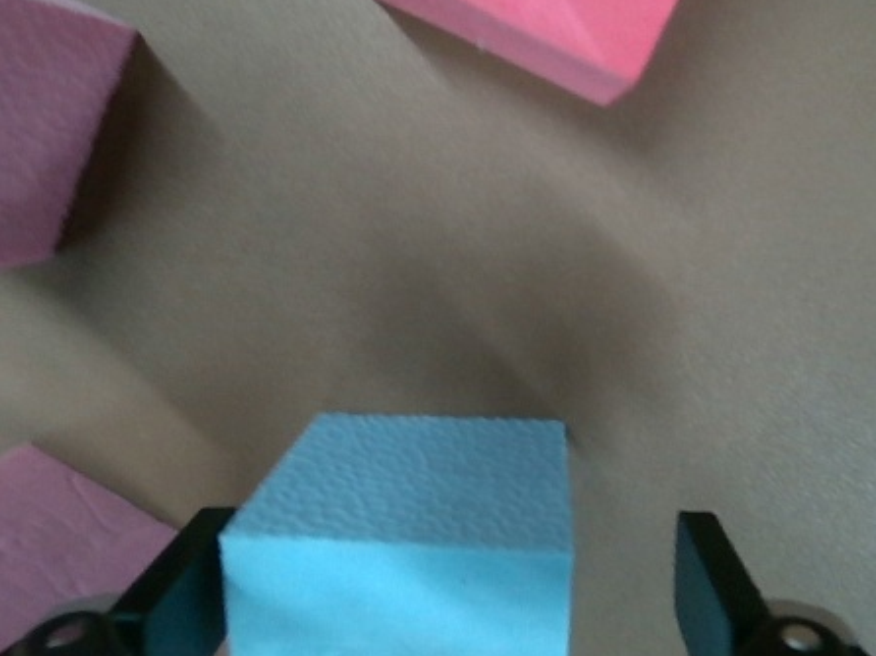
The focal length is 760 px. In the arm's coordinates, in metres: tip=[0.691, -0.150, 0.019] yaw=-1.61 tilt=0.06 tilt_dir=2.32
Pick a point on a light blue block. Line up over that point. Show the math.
Light blue block: pixel (401, 554)
Going straight down, the gripper lands at: (457, 555)
Gap right in the image ≈ -0.006 m
Gap up in the image ≈ 0.019 m
Image right, in the arm's axes = (cos(yaw), sin(yaw)) = (cos(-1.61), sin(-1.61)) = (-0.039, -0.999)
Image up, in the arm's axes = (-sin(yaw), cos(yaw)) = (0.999, -0.039)
Move = gap right * image right + gap up * image up = -0.006 * (-0.039, -0.999) + 0.019 * (0.999, -0.039) = (0.019, 0.005) m
Target = tip + move = (0.691, -0.150) + (0.019, 0.005) = (0.710, -0.145) m
Length of the move = sqrt(0.019^2 + 0.005^2) = 0.01965 m
Lined up before the move (within 0.02 m)? 0.01965 < 0.02, so yes
